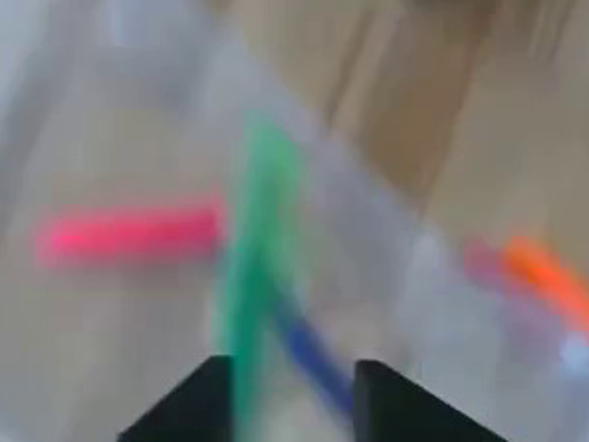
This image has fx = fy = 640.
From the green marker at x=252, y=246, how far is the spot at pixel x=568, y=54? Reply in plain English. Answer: That's roughly 14.1cm.
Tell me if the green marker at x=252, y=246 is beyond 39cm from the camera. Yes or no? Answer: no
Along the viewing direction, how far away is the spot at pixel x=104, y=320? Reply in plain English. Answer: Around 20.6cm.
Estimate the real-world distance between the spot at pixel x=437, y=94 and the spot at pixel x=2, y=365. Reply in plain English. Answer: The distance is about 17.7cm.
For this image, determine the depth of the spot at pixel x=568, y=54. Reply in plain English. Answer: I'd estimate 25.6cm.
